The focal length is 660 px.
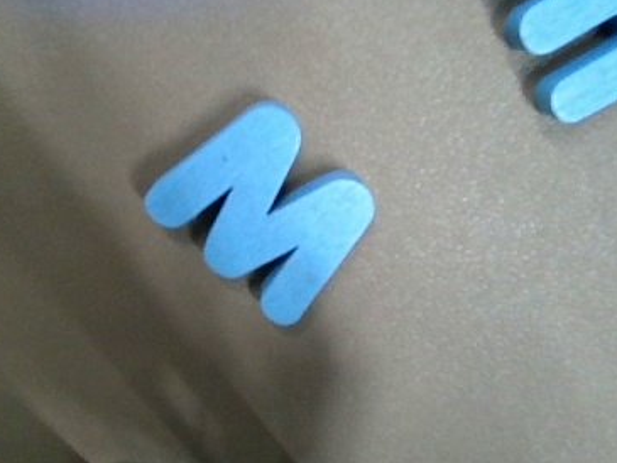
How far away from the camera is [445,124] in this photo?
12.9 centimetres

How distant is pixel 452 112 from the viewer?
128 mm

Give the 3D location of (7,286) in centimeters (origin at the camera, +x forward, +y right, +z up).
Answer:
(12.8, -6.2, -1.1)

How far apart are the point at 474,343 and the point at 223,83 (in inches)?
2.93

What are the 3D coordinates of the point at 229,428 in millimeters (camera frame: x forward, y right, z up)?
(142, -18, -44)

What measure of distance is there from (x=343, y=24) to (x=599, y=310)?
0.078 meters

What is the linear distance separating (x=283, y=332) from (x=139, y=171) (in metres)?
0.044

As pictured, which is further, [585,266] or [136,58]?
[585,266]

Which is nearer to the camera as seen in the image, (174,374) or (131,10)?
(131,10)

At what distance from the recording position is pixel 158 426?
0.140 metres

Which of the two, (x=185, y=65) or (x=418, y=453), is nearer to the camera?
(x=185, y=65)

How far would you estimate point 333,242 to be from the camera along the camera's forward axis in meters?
0.126

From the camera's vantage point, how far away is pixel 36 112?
0.393 ft

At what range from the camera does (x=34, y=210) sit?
0.125m

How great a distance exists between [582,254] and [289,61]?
70 millimetres

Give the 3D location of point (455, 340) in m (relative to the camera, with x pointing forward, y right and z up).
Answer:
(0.141, 0.031, -0.023)

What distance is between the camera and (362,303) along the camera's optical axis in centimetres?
13.7

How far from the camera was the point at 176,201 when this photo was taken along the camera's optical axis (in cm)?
12.1

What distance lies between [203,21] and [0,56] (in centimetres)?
3.8

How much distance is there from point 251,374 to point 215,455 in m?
0.022

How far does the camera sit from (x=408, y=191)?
0.431ft
